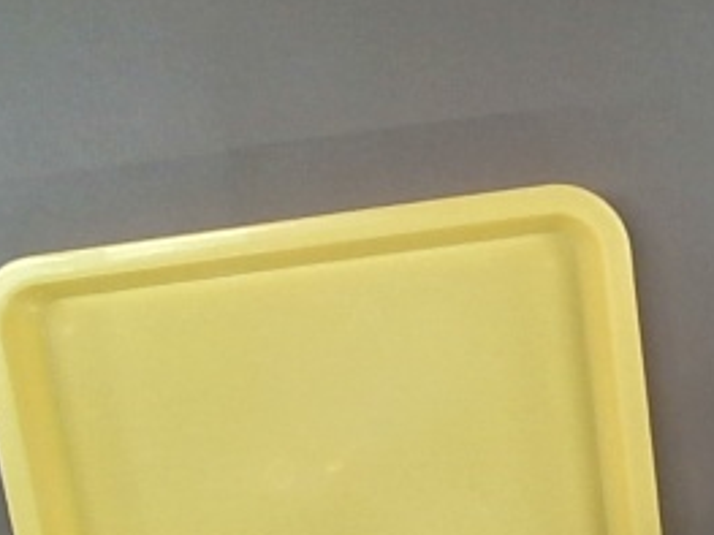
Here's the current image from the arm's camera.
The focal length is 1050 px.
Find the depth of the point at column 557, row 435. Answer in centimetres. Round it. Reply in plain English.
In this image, the depth of the point at column 557, row 435 is roughly 56 cm.

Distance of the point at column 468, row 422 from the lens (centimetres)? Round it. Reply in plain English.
Relative to the camera, the point at column 468, row 422 sits at a depth of 56 cm.

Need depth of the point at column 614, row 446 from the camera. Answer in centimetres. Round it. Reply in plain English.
The depth of the point at column 614, row 446 is 54 cm.

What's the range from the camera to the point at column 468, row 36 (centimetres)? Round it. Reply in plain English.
Seen from the camera, the point at column 468, row 36 lies at a depth of 55 cm.

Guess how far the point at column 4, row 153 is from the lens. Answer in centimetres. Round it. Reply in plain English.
In this image, the depth of the point at column 4, row 153 is roughly 58 cm.

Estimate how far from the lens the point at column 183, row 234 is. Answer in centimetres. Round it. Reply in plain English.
Relative to the camera, the point at column 183, row 234 sits at a depth of 57 cm.

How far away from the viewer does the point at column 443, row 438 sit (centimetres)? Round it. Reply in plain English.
Seen from the camera, the point at column 443, row 438 lies at a depth of 56 cm.

